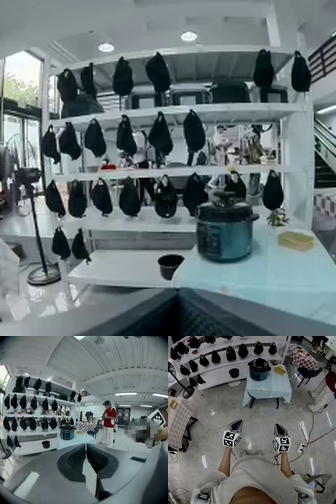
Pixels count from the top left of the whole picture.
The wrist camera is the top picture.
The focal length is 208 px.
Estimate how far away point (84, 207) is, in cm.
147.9
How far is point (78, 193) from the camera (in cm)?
142.3
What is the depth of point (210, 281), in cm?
71.1
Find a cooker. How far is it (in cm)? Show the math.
Location: (225, 231)
Endpoints: (196, 227), (252, 227)
Span in the image = 252 − 196 = 56 px
Actual span ≈ 22.9 cm
Distance from the camera = focal length × actual span ÷ span in the image = 208 × 22.9 ÷ 56 = 85.1 cm
